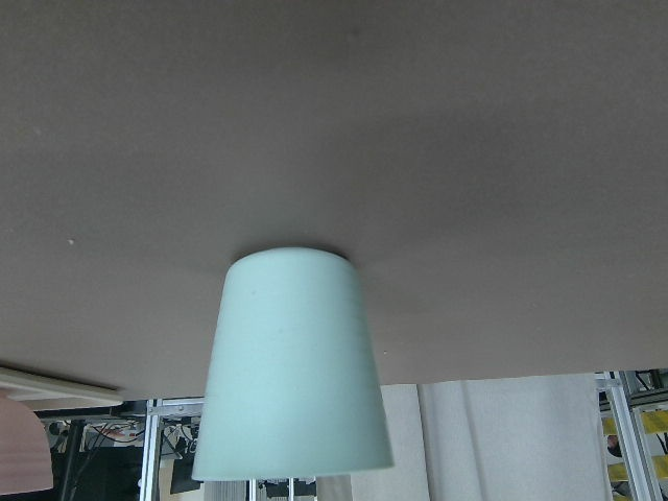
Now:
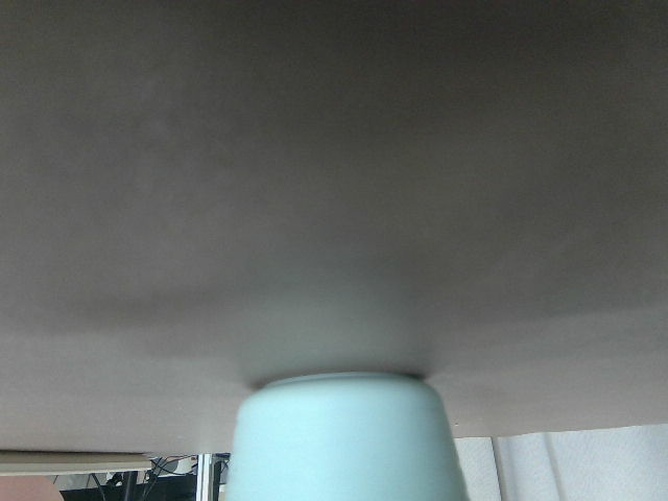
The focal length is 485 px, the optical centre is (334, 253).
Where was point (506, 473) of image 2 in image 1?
[430, 432]
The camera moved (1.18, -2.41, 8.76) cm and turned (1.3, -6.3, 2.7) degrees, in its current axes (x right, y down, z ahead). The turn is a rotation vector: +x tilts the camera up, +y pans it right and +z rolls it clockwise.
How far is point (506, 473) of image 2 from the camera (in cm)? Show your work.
In image 1: (430, 432)
Lens distortion: small
With the camera's turn undone = (430, 432) rotated by (-1.3, 6.3, -2.7) degrees = (497, 444)
Disparity in y = 444 − 473 = -29 px
Pixels from centre = 444 − 253 = 191 px
Depth = (focal length × move down − pixels from centre × move ahead) ÷ disparity = (485 × (-2.41) − 191 × 8.76) ÷ (-29) = (-1168.85 − 1673.16) ÷ (-29) = -2842.01 ÷ (-29) = 98.0 cm
